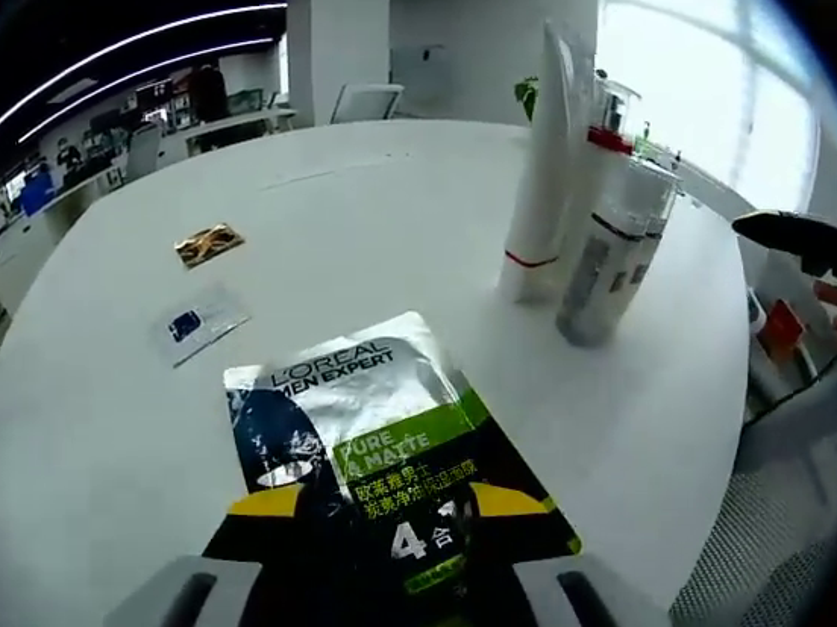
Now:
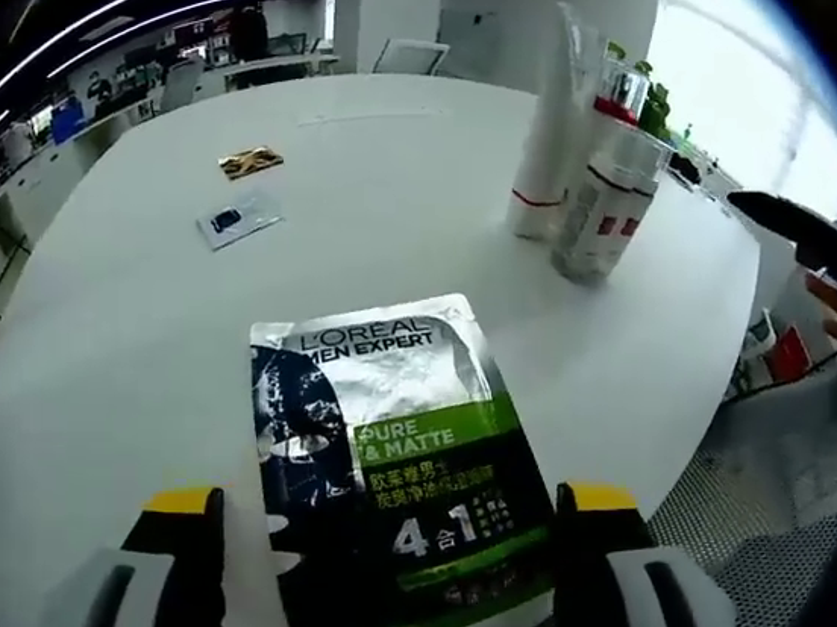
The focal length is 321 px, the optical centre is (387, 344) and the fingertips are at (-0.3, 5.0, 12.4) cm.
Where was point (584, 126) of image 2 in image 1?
[579, 165]
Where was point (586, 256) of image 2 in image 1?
[595, 316]
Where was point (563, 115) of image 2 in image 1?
[557, 157]
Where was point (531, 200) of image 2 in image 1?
[528, 261]
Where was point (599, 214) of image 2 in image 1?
[611, 271]
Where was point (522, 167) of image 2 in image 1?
[514, 223]
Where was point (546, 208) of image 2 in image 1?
[545, 266]
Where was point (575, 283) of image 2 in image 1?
[585, 347]
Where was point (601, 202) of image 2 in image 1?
[612, 257]
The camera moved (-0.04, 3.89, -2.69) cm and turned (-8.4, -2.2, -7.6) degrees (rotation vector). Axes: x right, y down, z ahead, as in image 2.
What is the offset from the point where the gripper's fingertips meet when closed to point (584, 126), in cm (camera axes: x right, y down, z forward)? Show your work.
Same point in image 1: (579, 165)
Lens distortion: too large to triangulate
Depth ~ 15.2 cm
Right of the camera ~ 13.6 cm
Down from the camera ~ -15.1 cm
From the fingertips = (right, down, depth) - fingertips = (13.6, -15.1, 15.2) - (-0.3, 5.0, 12.4) = (13.9, -20.1, 2.8) cm
If I closed now, would that point be between the fingertips? no
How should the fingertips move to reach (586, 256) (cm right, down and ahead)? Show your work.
Same point in image 1: (595, 316)
Lens distortion: too large to triangulate
Depth ~ 18.6 cm
Right of the camera ~ 13.7 cm
Down from the camera ~ -6.1 cm
From the fingertips = (right, down, depth) - fingertips = (13.7, -6.1, 18.6) - (-0.3, 5.0, 12.4) = (14.0, -11.1, 6.2) cm
If I closed now, would that point be between the fingertips? no
